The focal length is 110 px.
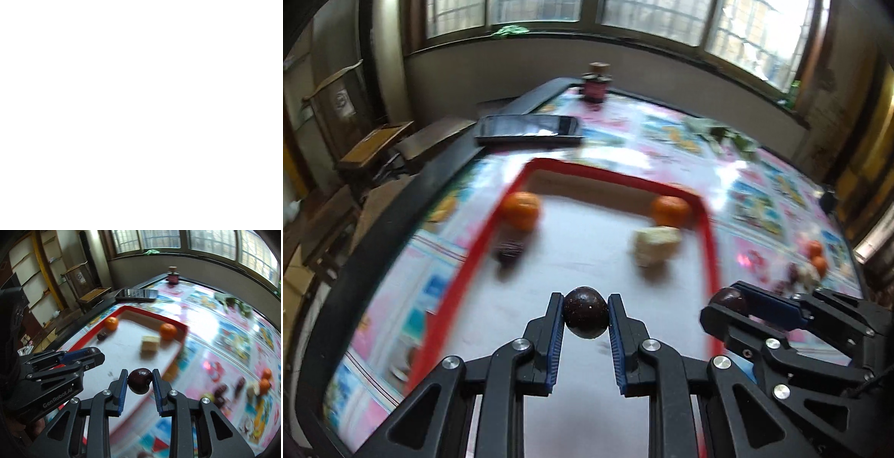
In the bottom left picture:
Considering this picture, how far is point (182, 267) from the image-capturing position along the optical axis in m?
0.89

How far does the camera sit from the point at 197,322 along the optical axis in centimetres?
25.8

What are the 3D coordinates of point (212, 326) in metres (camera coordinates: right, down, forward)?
(0.196, -0.051, 0.240)

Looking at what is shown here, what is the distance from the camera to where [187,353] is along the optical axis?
0.21m

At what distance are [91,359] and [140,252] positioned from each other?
1665 mm

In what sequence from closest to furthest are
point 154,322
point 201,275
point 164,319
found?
point 164,319 → point 154,322 → point 201,275

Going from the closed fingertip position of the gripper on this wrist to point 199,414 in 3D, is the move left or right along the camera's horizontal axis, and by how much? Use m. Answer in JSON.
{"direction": "right", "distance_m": 0.043}

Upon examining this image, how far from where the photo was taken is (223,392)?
12.7 centimetres

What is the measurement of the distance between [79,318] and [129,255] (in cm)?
161.4

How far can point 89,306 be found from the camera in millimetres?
1176

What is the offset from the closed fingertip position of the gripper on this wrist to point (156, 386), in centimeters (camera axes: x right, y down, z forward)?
(1.4, -0.2, -4.3)

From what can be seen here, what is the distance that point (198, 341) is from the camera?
0.22 meters

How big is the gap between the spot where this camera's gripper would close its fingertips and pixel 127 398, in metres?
0.07

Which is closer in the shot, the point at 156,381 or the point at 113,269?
the point at 156,381

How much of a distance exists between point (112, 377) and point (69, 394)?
12.7 centimetres

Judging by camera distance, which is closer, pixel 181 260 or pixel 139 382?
pixel 139 382

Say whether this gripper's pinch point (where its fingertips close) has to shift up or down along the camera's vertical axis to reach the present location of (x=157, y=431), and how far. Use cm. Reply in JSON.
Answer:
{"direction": "down", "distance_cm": 9.7}

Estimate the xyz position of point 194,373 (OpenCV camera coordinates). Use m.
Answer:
(0.102, 0.051, 0.178)

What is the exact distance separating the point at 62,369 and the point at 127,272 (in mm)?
1771

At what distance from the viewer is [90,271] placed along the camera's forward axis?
130.2 cm

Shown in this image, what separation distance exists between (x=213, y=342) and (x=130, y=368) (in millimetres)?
196

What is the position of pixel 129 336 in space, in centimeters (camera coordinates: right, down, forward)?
(-2.4, -2.4, 25.9)

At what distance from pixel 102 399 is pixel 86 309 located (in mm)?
1439

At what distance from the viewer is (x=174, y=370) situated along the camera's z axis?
7.49 inches

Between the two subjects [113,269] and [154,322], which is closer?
[154,322]

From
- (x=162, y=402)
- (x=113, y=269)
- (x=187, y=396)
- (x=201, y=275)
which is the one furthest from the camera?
(x=113, y=269)

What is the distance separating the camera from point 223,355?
0.18 metres
